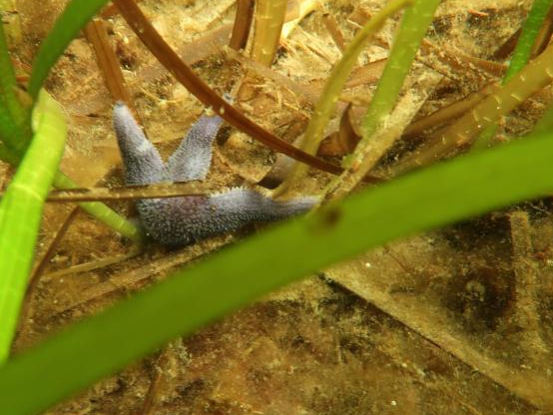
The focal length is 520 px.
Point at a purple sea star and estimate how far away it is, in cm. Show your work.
Position in the image: (182, 169)
Endpoints: (118, 143), (293, 214)
Apparent size = sqrt((293 - 118)^2 + (214 - 143)^2) = 189 px
True size ≈ 8.7 cm
Depth = focal length * true size / apparent size = 520 * 8.7 / 189 = 23.9 cm
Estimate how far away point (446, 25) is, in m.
0.308
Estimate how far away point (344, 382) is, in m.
0.231
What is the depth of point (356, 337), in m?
0.238
